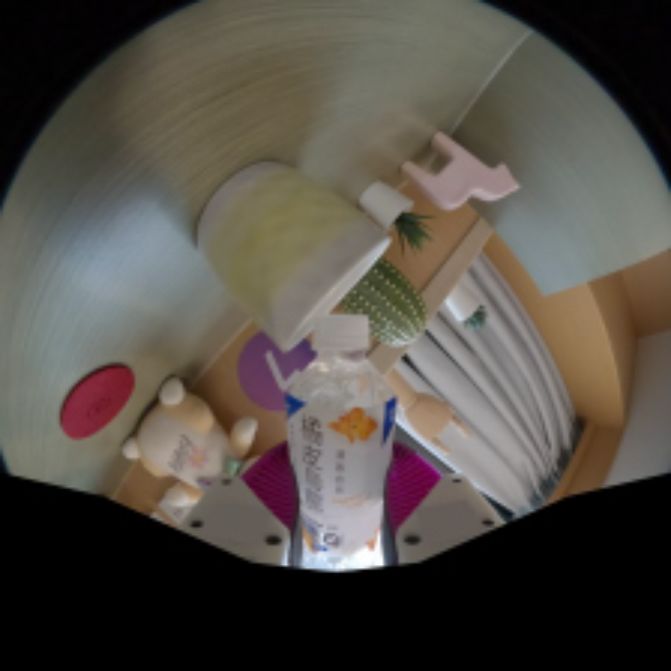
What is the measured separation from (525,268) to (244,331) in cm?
58.6

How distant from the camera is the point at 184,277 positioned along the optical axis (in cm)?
14.6

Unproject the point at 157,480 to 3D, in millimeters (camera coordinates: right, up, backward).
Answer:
(-296, -242, -300)

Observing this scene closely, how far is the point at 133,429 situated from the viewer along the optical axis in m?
0.221

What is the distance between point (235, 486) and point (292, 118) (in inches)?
7.14

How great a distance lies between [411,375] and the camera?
2.303ft

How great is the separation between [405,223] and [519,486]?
1.200 meters

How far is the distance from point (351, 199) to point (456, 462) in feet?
2.848

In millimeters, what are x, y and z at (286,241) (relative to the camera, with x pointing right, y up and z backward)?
(-22, 41, -108)

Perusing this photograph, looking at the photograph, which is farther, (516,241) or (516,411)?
(516,411)

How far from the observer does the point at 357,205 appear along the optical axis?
0.336 m

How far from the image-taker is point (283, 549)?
0.059 m

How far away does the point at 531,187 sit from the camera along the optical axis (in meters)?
0.303

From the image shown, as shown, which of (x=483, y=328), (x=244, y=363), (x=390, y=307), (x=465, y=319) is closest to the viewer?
(x=390, y=307)

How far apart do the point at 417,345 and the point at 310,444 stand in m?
0.636

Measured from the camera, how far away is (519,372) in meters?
0.736

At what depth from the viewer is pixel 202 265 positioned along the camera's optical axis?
6.07 inches

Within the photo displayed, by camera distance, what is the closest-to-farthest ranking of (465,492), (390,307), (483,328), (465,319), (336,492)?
(465,492), (336,492), (390,307), (465,319), (483,328)

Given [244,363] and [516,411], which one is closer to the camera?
[244,363]

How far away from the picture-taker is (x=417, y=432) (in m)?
0.489

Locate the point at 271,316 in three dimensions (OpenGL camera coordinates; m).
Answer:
(-0.030, 0.009, -0.118)

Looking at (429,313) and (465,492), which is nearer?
(465,492)

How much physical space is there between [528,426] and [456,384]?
43.9 cm
